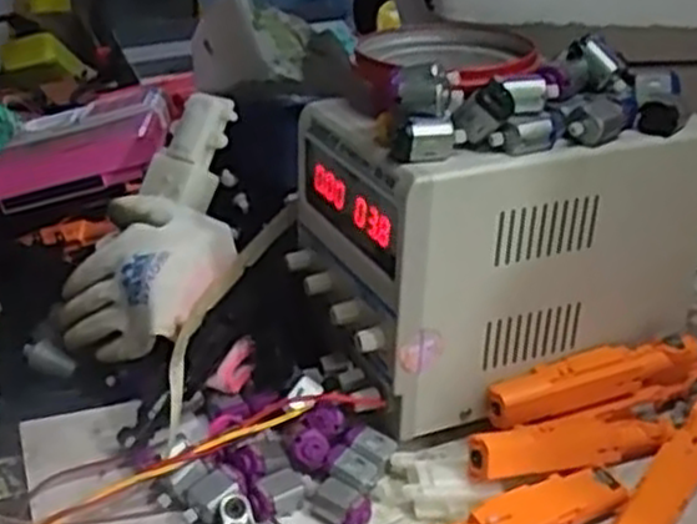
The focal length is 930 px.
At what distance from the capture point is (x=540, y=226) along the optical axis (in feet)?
1.493

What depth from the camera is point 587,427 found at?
47.8 cm

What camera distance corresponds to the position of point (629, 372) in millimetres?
497

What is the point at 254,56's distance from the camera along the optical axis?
0.670 metres

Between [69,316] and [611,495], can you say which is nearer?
[611,495]

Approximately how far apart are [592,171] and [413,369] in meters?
0.128

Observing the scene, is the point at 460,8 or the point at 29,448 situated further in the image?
the point at 460,8

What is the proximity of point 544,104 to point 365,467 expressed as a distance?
195 mm

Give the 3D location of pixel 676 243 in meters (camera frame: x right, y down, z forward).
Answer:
(0.170, -0.009, 0.498)

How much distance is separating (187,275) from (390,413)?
0.437ft

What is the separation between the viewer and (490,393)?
486mm

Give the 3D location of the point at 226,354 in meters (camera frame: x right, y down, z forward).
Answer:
(-0.066, 0.050, 0.495)

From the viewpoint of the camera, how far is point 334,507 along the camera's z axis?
0.443m

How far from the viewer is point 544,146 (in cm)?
44.3

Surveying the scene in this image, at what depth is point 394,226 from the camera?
1.434 feet

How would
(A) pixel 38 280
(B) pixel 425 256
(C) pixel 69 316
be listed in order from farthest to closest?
(A) pixel 38 280, (C) pixel 69 316, (B) pixel 425 256

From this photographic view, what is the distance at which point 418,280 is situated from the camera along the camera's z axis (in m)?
0.439

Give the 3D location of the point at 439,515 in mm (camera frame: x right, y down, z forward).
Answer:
(44, 123, 450)

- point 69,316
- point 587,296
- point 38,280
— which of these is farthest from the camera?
point 38,280

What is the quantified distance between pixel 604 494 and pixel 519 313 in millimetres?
96

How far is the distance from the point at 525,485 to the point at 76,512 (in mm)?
214

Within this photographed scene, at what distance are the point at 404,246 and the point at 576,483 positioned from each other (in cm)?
14.3

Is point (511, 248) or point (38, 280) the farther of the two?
point (38, 280)
